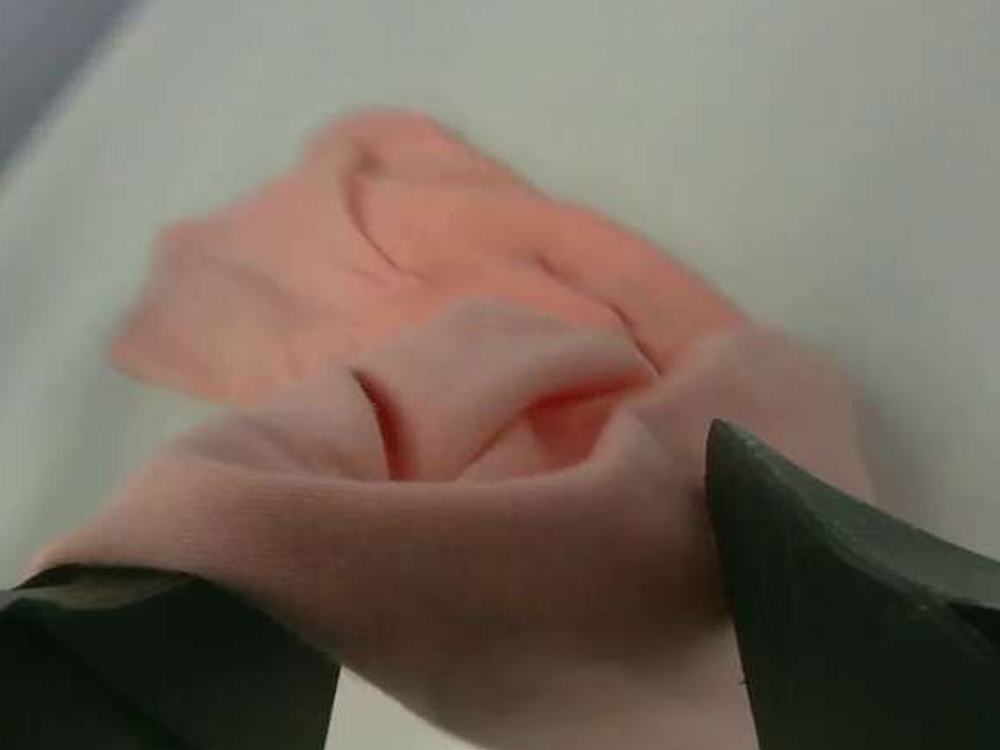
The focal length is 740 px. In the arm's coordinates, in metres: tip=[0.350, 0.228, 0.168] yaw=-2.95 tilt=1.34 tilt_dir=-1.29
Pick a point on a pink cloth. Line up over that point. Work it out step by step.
Pink cloth: at (402, 512)
Where the gripper would land: (688, 563)
Offset right in the image ≈ -0.007 m
Offset up in the image ≈ -0.023 m (measured in the arm's xy plane; from this camera angle, the point appears above the landing spot)
Image right, in the arm's axes = (cos(yaw), sin(yaw)) = (cos(-2.95), sin(-2.95)) = (-0.982, -0.190)
Image up, in the arm's axes = (-sin(yaw), cos(yaw)) = (0.190, -0.982)
Move = offset right * image right + offset up * image up = -0.007 * (-0.982, -0.190) + (-0.023) * (0.190, -0.982) = (0.003, 0.024) m
Target = tip + move = (0.350, 0.228) + (0.003, 0.024) = (0.353, 0.252) m
Length of the move = sqrt(0.003^2 + 0.024^2) = 0.024 m
Already lined up (within 0.02 m)? 0.024 >= 0.02, so no
